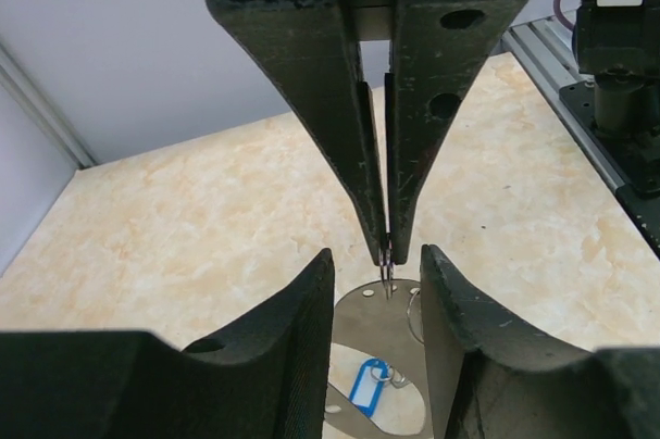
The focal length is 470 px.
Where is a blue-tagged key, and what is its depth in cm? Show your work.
Location: (366, 386)
Endpoints: (359, 409), (379, 359)
Size in pixels = √((379 − 359)² + (409 − 359)²) = 54 px
True size ≈ 3.8 cm
Distance = focal length × true size ÷ size in pixels = 470 × 3.8 ÷ 54 = 33.1 cm
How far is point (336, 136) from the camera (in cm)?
11.9
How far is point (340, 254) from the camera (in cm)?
45.9
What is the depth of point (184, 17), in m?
0.68
